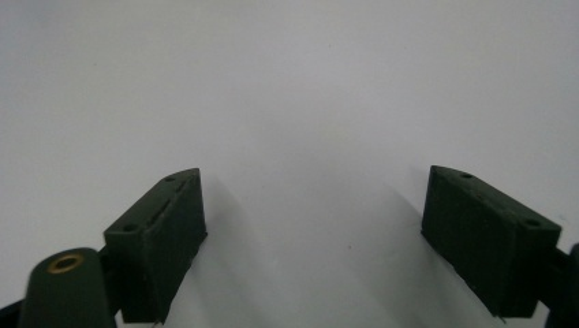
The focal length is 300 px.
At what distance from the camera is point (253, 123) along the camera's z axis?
0.130 meters

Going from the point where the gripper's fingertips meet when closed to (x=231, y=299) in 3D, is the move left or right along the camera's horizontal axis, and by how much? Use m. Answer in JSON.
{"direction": "left", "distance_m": 0.028}

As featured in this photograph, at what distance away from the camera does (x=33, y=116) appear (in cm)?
13.2

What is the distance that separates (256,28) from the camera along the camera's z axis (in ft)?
0.518

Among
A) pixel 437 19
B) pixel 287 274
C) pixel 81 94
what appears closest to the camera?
pixel 287 274

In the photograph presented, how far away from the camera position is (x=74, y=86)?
14.0 cm

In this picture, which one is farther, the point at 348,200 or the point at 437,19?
the point at 437,19

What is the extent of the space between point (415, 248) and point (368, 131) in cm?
5.0

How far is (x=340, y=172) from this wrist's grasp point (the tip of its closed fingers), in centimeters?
1.4

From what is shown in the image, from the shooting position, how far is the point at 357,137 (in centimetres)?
12.7

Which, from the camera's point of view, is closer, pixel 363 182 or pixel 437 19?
pixel 363 182

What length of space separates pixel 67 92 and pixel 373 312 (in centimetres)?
16.1

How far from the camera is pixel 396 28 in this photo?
0.517ft

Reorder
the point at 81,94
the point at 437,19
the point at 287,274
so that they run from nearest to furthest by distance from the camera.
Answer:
the point at 287,274, the point at 81,94, the point at 437,19

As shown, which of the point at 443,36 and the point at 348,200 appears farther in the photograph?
the point at 443,36

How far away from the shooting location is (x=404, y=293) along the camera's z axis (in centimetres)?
10.0

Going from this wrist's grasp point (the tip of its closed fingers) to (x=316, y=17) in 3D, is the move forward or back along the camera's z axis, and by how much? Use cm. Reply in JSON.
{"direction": "forward", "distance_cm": 4.8}

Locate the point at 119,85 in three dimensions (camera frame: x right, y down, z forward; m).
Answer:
(-0.081, -0.037, 0.140)

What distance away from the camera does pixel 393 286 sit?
0.332ft

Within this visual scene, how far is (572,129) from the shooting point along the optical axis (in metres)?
0.129

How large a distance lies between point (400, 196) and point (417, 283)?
32 millimetres

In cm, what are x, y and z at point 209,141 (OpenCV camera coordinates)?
(-3.4, -0.9, 12.7)

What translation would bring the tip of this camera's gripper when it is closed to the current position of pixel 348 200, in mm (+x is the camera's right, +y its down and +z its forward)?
(14, 8, 2)

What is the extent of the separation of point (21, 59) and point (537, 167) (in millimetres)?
243

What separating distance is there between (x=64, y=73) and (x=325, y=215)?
0.142 m

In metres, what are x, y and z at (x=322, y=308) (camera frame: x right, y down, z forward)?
(0.011, 0.048, 0.098)
